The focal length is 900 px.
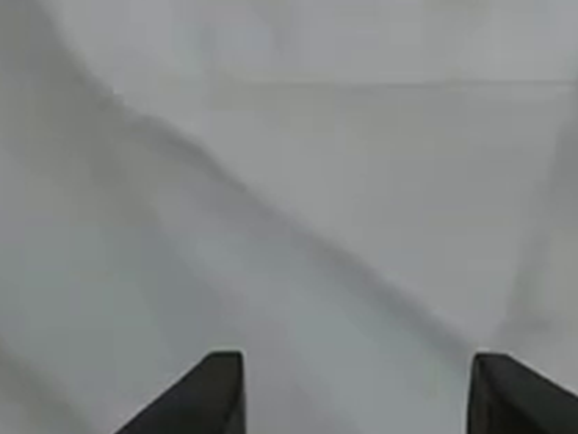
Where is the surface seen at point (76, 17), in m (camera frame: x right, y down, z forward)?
(-0.045, -0.042, 0.191)

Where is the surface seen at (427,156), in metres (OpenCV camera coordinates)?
(0.034, -0.015, 0.218)

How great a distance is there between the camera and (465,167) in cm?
22.2

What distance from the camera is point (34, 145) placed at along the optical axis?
0.183 metres

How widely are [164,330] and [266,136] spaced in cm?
4.9

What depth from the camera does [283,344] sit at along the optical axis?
196 millimetres

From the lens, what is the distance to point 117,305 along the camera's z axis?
183 millimetres

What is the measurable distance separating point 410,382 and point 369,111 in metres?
0.064

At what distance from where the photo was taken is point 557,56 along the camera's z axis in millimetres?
239

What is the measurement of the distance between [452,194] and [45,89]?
0.098 meters

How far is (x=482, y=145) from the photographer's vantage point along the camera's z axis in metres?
0.225

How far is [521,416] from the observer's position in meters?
0.087

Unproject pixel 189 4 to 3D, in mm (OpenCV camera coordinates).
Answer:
(-22, -47, 202)

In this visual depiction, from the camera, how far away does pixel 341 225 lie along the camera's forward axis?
0.676ft

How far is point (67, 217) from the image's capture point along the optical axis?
18.3 cm

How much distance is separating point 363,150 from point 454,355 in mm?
53

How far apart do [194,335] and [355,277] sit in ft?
0.132
